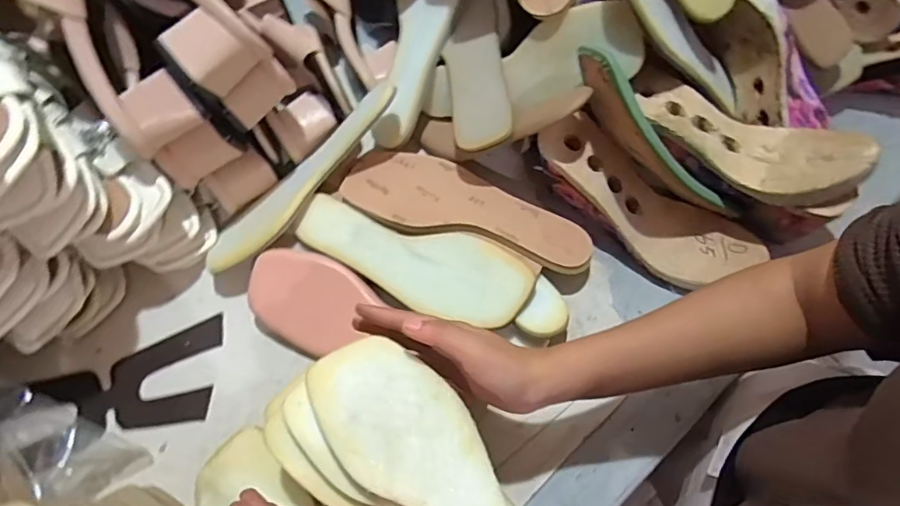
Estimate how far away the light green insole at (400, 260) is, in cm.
51.3
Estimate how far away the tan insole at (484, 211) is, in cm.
53.7
